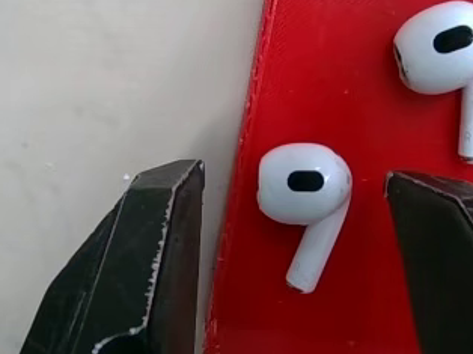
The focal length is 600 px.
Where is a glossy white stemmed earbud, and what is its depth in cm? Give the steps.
Position in the image: (303, 178)
Endpoints: (270, 217), (344, 217)
Size in the image = 344 - 270 = 74 px
Physical size ≈ 1.4 cm
Depth = focal length × physical size / size in the image = 600 × 1.4 / 74 = 11.4 cm
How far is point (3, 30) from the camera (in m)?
0.11
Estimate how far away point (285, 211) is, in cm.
10.7
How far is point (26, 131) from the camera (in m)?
0.12
